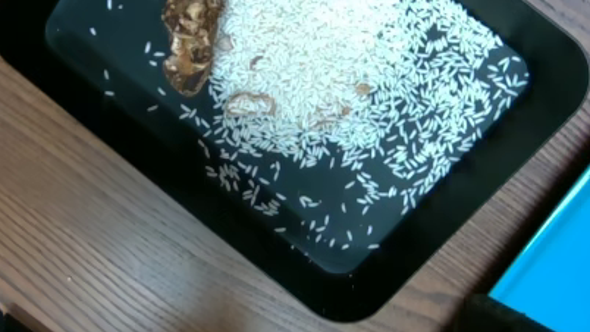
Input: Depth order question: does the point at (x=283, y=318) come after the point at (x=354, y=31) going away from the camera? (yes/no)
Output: yes
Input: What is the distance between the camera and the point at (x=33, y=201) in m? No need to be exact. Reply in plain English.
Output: 0.30 metres or so.
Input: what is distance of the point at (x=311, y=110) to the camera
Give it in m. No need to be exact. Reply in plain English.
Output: Close to 0.28 metres.
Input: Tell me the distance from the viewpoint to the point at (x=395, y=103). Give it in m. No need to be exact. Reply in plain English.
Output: Depth: 0.28 metres.
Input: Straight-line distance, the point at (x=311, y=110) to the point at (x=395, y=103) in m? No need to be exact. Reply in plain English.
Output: I'd say 0.05 metres.
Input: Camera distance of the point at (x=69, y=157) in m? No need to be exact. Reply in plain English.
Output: The depth is 0.30 metres.
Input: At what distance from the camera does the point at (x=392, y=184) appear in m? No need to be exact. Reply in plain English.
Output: Depth: 0.29 metres.
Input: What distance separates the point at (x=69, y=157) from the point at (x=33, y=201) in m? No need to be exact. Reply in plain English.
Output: Just about 0.04 metres.
